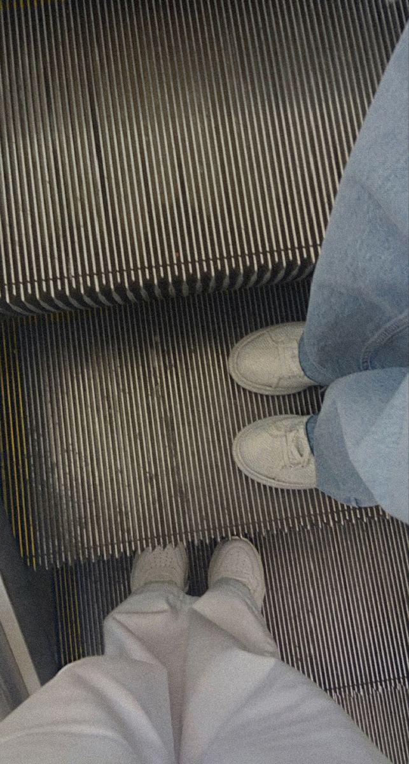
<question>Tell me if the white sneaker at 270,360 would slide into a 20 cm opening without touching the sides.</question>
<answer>yep</answer>
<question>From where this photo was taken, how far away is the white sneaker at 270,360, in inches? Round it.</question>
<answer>67 in</answer>
